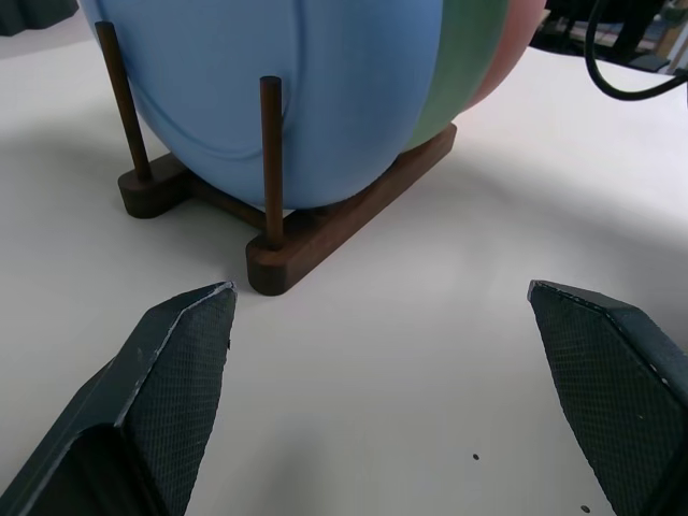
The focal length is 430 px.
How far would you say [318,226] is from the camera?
0.223 meters

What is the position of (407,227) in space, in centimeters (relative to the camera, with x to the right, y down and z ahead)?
(3.9, -1.9, 26.2)

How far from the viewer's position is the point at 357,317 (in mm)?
202

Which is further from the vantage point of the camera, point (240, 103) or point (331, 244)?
point (331, 244)

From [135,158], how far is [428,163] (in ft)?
0.641

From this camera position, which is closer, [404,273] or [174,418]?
[174,418]

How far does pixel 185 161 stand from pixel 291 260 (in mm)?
83

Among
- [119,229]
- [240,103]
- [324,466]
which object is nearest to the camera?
[324,466]

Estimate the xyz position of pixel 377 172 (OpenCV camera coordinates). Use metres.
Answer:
(0.015, -0.037, 0.187)

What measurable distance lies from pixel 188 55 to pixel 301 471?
16.8 cm

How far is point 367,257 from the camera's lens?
237 millimetres

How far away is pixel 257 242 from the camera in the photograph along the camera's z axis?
0.682 feet

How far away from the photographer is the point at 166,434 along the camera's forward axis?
0.214 feet

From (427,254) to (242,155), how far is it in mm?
115

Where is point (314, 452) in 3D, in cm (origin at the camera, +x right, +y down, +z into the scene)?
(-1.1, 6.8, 14.8)

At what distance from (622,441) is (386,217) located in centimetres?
20.8

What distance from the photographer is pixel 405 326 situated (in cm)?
20.0

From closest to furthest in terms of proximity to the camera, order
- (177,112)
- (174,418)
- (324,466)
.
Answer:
(174,418) < (324,466) < (177,112)

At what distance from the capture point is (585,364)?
0.261 ft

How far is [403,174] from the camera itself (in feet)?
0.940

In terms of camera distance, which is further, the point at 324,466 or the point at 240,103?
the point at 240,103

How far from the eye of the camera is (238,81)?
167mm

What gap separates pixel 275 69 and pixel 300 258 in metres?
0.088
